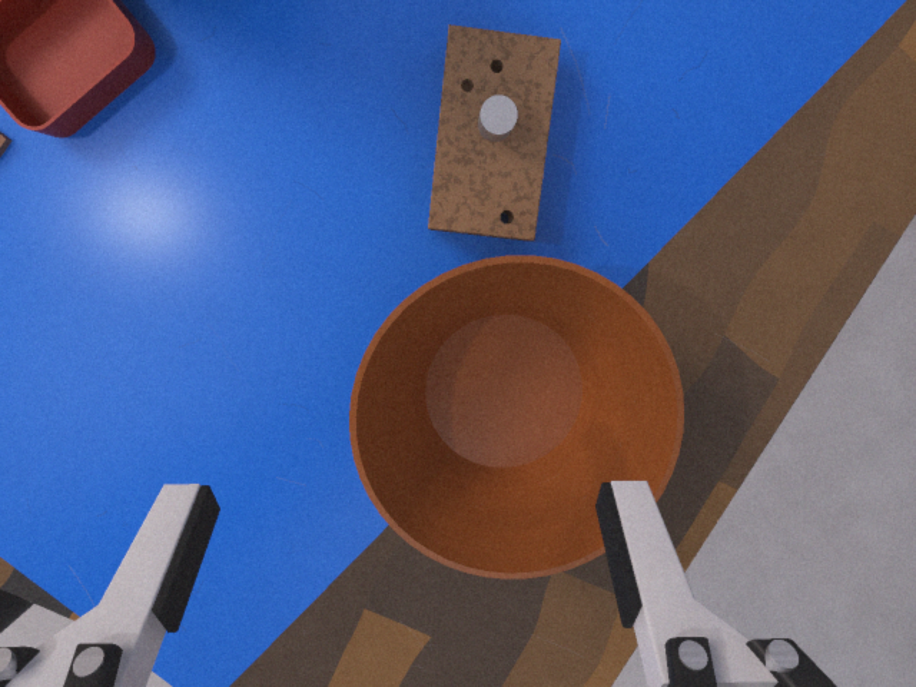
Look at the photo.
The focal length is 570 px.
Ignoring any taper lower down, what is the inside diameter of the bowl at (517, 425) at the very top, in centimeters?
13.4 cm.
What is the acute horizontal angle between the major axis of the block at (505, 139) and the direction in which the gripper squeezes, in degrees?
83 deg.
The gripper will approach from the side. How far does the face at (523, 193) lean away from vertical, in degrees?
90 deg.
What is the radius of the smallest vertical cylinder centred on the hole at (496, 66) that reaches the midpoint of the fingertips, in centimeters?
13.6 cm.
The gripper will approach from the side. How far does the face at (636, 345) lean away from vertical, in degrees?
25 deg.
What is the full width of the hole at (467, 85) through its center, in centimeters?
0.5 cm.
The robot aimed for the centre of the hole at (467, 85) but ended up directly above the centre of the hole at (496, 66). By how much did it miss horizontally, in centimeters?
1.5 cm.
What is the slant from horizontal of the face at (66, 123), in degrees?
90 deg.
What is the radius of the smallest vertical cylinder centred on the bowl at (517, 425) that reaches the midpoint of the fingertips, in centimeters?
4.3 cm.
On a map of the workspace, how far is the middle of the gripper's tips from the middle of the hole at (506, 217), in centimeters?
7.7 cm.
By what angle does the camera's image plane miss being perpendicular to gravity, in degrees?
10 deg.
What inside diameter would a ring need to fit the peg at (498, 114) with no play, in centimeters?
1.6 cm.
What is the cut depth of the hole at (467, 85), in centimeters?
0.6 cm.
